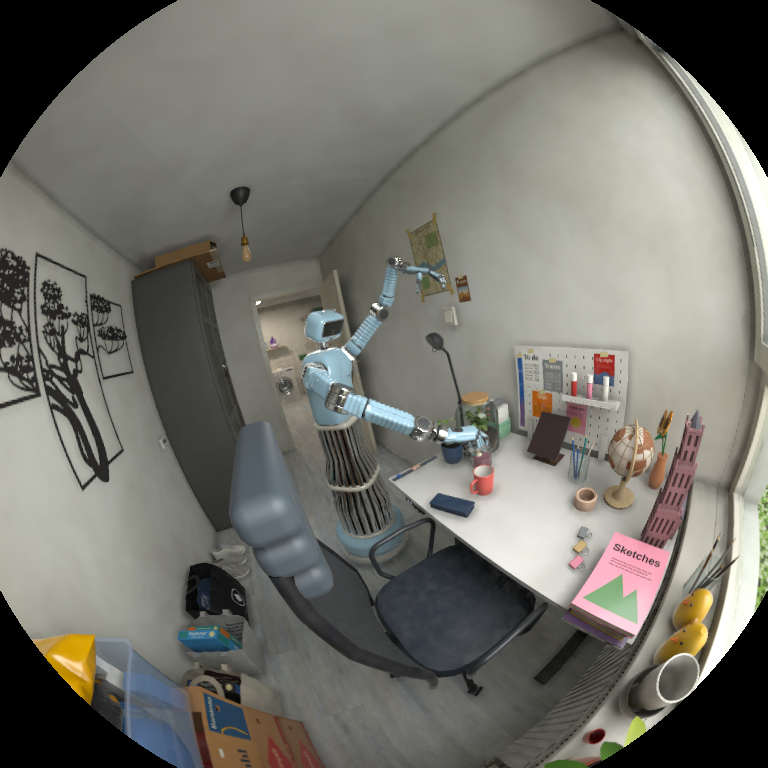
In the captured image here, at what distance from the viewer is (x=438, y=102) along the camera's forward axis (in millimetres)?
714

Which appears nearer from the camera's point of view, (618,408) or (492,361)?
(618,408)

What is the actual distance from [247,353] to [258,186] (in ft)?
7.17

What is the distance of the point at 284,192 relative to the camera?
1378mm

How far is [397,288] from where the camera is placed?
6.076 ft

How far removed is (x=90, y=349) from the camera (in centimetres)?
75.4

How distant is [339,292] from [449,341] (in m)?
1.44

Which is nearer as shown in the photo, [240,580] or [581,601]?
[581,601]

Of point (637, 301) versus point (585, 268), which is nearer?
point (637, 301)

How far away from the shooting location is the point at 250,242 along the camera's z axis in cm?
203.2

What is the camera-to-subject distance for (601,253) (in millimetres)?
623

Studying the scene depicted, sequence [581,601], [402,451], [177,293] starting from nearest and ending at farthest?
[581,601] < [177,293] < [402,451]

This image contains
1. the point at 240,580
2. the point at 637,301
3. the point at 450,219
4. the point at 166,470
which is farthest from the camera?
the point at 166,470

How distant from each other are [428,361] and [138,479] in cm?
204.8

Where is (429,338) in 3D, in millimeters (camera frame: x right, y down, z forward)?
(220, -220, 1247)

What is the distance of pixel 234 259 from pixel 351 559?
2986 millimetres

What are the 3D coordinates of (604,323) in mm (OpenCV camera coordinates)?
(811, -222, 709)

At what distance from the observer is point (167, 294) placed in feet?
4.85

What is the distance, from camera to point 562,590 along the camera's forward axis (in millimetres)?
404

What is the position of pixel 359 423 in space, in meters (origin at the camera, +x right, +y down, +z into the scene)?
(-0.133, 0.215, 1.416)

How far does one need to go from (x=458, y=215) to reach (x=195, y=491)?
2.78 metres

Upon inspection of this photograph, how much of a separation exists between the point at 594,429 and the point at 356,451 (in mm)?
1145

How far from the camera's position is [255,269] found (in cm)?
286.6
